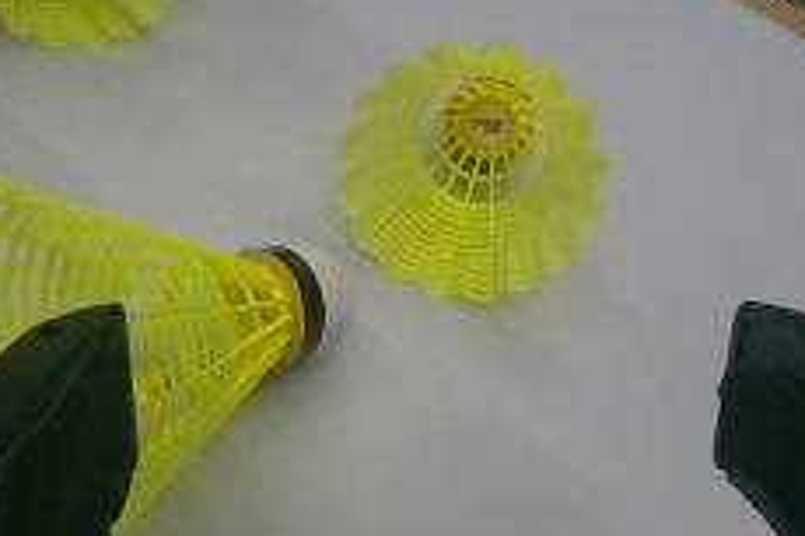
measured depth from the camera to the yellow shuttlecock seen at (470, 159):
23 cm
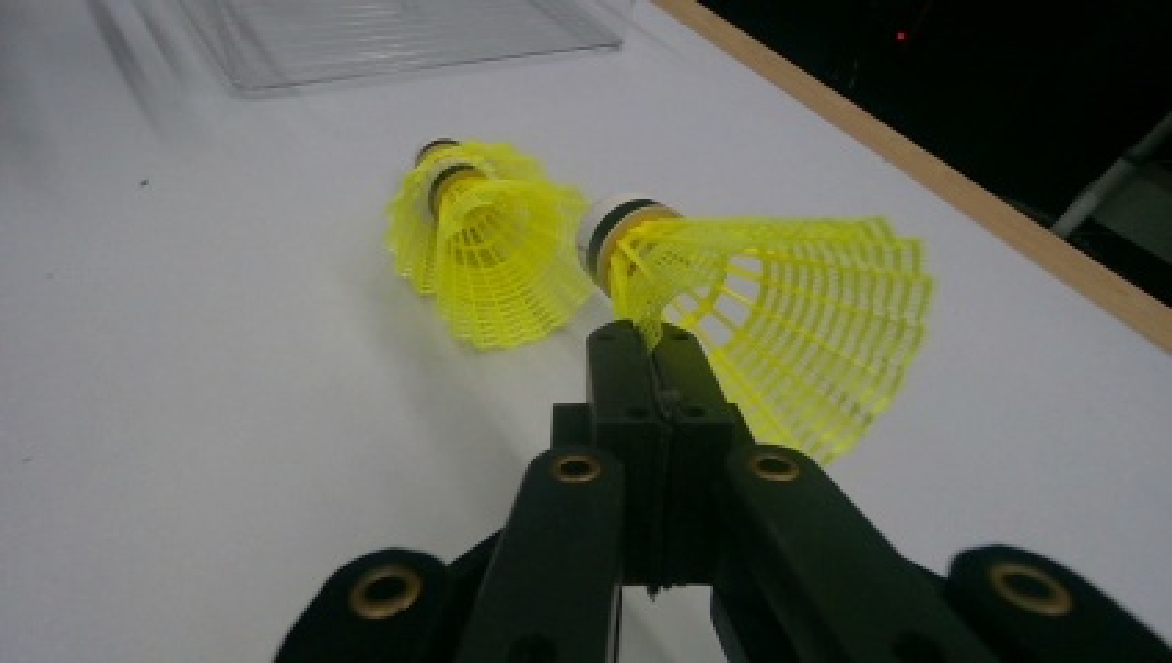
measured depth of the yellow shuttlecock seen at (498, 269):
24 cm
